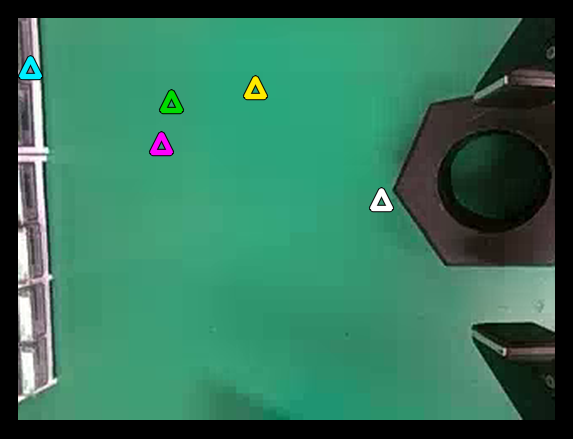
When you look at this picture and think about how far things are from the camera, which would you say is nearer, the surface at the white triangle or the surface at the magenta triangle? surface at the white triangle
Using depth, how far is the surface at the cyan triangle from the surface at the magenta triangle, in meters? 0.212
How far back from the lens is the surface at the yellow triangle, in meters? 0.294
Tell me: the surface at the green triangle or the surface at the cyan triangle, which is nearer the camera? surface at the green triangle
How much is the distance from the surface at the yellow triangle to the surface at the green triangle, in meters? 0.097
